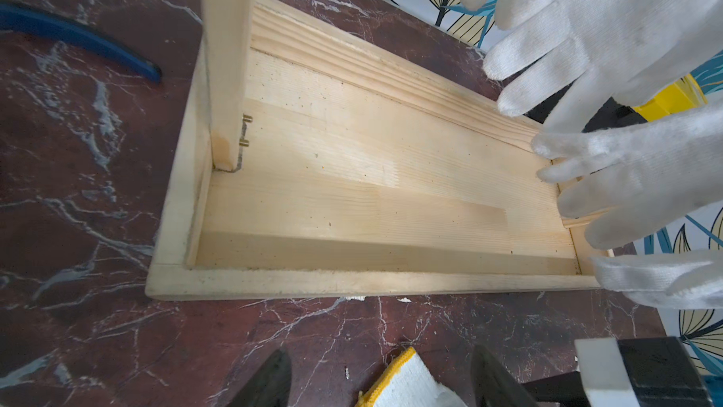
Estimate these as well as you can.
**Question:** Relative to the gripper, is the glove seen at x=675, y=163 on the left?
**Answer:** No

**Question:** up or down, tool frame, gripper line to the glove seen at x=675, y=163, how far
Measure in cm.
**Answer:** Up: 3.1 centimeters

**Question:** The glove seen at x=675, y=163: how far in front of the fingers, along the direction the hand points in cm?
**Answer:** 10.7 centimeters

